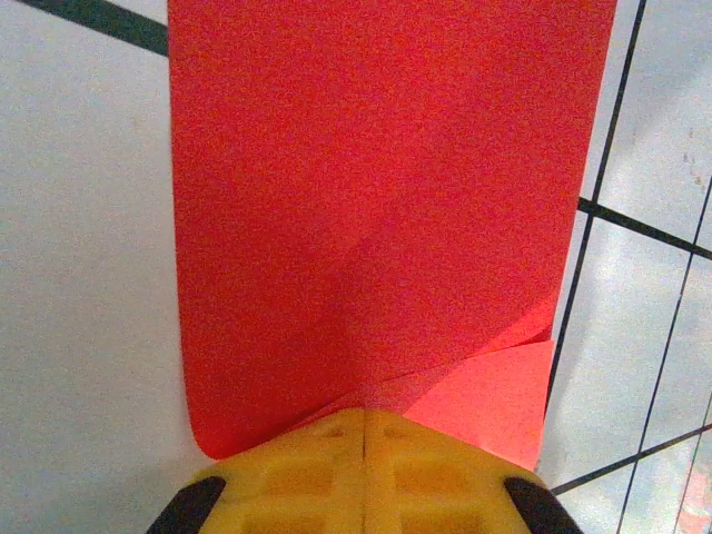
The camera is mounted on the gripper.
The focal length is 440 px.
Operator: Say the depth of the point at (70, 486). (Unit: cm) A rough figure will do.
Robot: ~6 centimeters
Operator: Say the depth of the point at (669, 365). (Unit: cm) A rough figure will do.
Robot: ~21 centimeters
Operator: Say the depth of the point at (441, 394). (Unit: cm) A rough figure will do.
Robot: ~11 centimeters
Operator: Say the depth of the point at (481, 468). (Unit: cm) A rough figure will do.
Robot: ~7 centimeters
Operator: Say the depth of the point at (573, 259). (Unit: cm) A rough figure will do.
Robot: ~14 centimeters
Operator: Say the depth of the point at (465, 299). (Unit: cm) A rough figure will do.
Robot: ~10 centimeters
